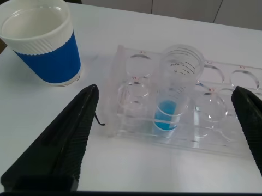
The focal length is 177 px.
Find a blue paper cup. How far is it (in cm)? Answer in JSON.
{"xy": [39, 40], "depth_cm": 16.8}
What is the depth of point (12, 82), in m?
0.239
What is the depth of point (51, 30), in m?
0.181
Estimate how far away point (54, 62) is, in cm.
19.8
